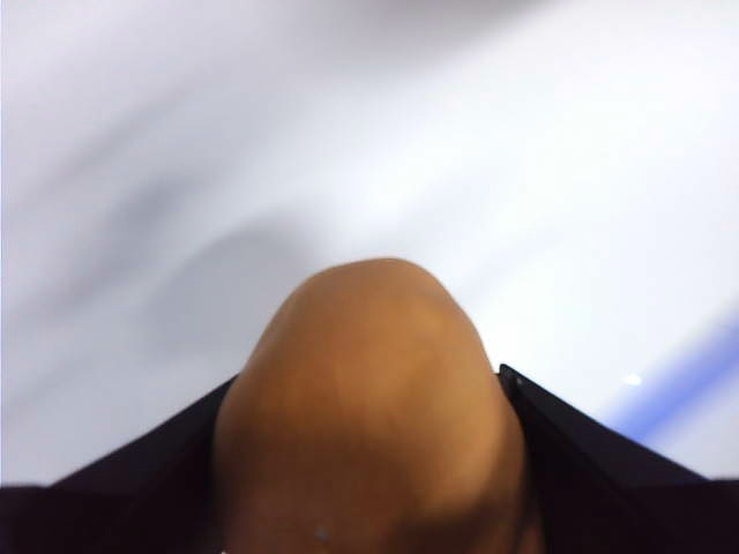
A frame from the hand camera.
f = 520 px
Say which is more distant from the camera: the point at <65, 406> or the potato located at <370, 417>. the point at <65, 406>
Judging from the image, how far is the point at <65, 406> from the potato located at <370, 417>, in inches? roughly 6.7 in
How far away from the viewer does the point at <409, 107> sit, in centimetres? roughly 20.8 cm
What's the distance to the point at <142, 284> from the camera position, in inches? roughly 7.9 in
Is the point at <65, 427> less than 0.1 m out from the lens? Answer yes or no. no
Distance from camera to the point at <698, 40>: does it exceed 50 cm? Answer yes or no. no
